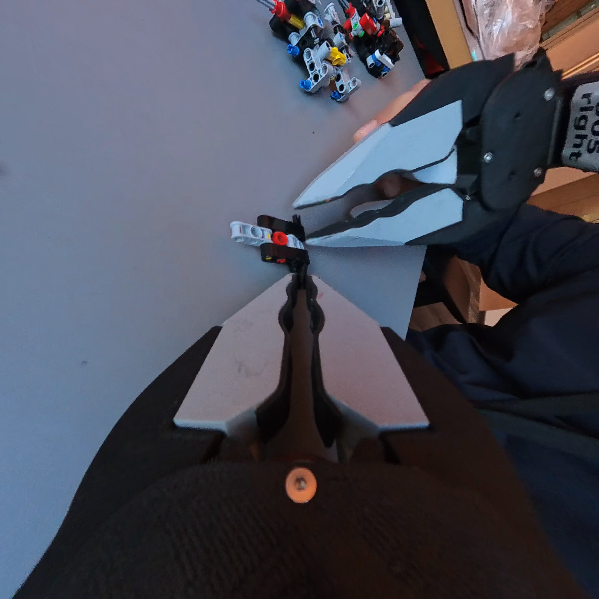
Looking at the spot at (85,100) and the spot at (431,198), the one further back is the spot at (431,198).
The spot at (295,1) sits 17.7 cm from the camera.
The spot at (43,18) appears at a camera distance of 10.2 cm.
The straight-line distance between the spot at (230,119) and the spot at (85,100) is 7.1 cm.
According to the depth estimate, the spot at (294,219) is 16.7 cm from the camera.
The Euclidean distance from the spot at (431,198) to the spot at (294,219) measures 8.4 cm.
